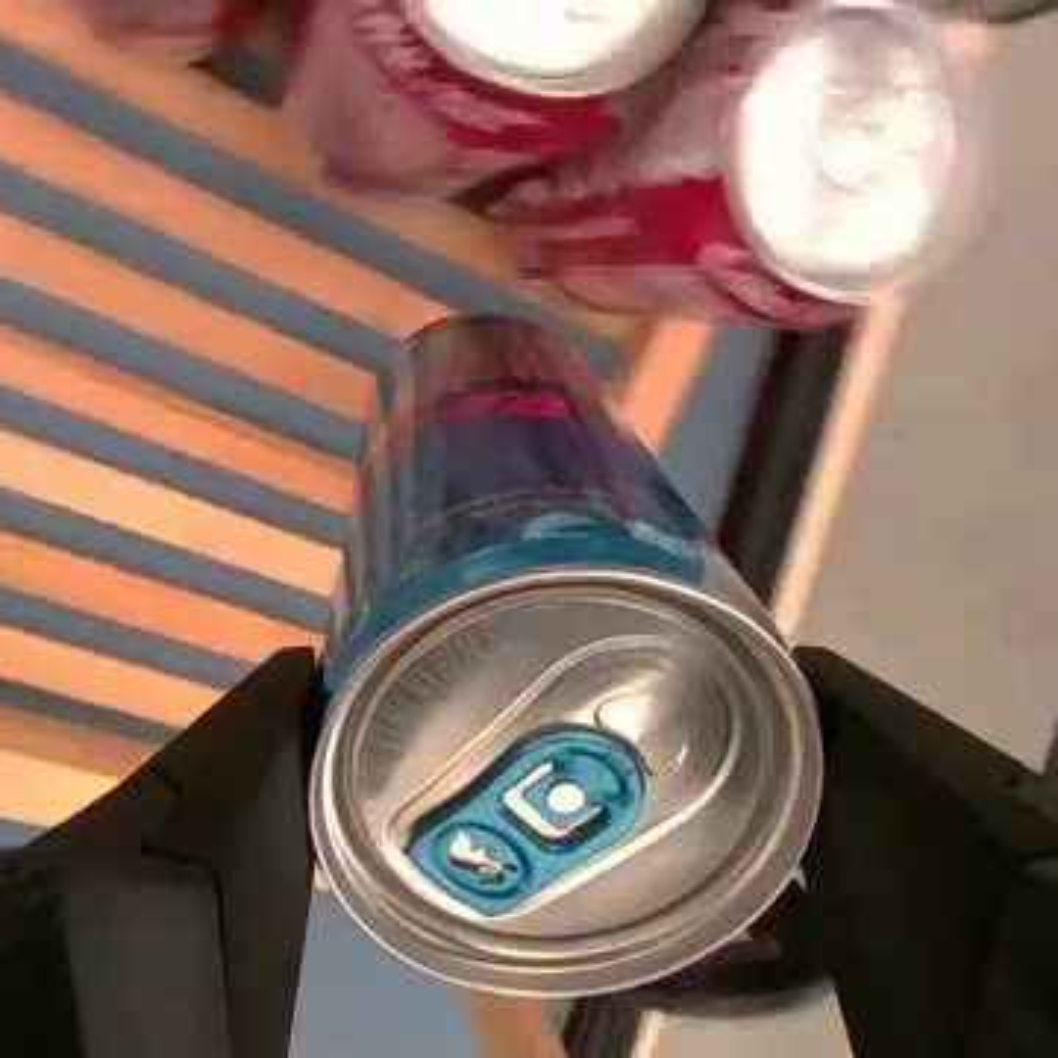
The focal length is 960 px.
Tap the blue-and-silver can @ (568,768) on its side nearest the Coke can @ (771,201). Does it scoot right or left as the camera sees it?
Left.
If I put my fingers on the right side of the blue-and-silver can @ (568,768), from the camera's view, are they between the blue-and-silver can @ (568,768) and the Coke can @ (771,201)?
Yes.
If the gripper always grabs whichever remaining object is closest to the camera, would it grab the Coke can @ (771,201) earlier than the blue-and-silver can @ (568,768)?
No.
